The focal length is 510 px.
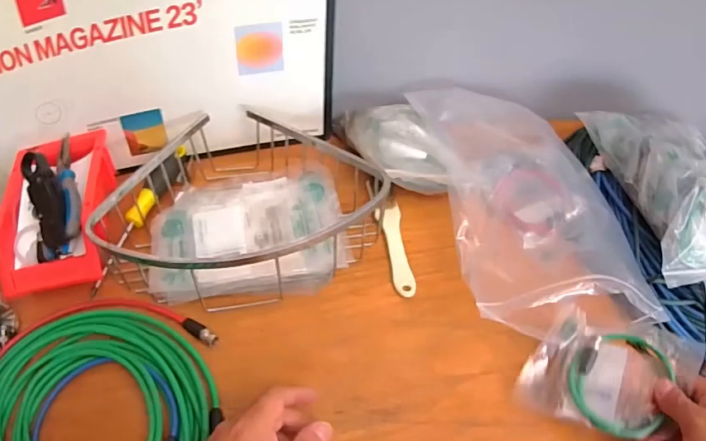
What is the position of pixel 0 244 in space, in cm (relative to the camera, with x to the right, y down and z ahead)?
(-36.8, 0.9, 43.9)

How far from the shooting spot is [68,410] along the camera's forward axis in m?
0.403

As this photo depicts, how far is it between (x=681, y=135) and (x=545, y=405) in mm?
388

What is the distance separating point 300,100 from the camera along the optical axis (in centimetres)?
58.7

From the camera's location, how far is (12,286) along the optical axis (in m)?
0.447

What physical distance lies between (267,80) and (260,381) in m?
0.326

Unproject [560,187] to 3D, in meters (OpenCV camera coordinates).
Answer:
(0.241, -0.045, 0.562)

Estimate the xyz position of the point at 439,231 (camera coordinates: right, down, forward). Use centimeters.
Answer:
(9.3, 1.1, 54.6)

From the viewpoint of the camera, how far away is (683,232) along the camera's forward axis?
1.467 feet

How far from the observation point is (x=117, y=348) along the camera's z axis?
1.418 feet

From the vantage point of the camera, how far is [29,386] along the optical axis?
40.6 cm

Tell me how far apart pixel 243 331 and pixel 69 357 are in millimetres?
180

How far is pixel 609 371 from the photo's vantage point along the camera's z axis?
411 mm

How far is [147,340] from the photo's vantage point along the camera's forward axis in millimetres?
439

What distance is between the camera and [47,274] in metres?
0.454
